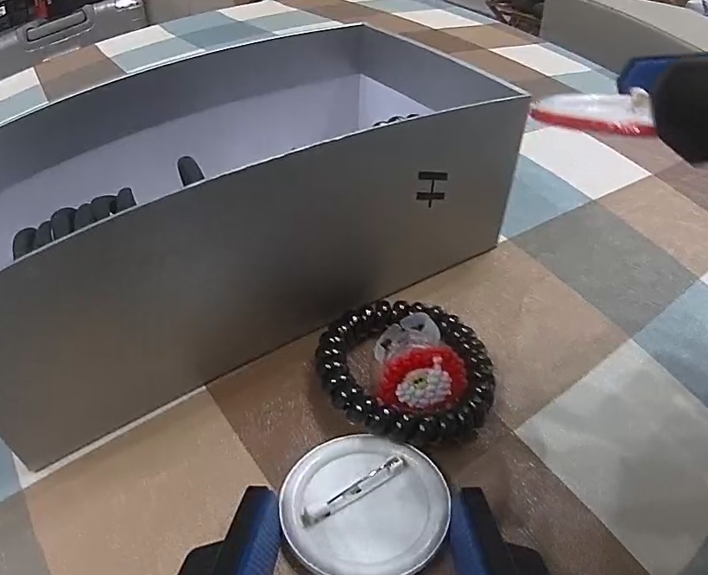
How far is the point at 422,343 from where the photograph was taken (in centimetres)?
14.2

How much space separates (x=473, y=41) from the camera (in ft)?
1.379

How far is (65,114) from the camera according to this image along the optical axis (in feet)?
0.543

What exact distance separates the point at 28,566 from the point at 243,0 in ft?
7.436

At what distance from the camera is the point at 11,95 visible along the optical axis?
36.2cm

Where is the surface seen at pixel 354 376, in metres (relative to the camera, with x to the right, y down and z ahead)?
(0.000, 0.026, 0.155)

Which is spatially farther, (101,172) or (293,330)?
(101,172)

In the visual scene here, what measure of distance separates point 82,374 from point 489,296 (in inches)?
5.22

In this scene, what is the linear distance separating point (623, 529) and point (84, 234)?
15.1cm

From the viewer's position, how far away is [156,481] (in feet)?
0.420

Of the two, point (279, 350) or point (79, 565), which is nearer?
point (79, 565)

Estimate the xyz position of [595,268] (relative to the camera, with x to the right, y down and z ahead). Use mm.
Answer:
(96, -10, 198)

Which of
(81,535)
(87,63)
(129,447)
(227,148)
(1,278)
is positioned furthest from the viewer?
(87,63)

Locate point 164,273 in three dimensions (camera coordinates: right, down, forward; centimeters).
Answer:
(-4.5, -0.4, 12.1)

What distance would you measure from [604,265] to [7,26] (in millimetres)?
1520

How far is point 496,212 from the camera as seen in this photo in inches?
7.40

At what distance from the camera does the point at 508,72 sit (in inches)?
14.31

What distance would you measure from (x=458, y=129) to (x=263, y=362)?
3.57 inches

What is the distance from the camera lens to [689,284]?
0.195 meters

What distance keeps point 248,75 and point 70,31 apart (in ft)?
4.141

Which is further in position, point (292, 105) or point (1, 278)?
point (292, 105)

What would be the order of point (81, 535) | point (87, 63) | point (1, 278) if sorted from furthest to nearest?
point (87, 63) → point (81, 535) → point (1, 278)

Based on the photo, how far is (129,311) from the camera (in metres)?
0.120
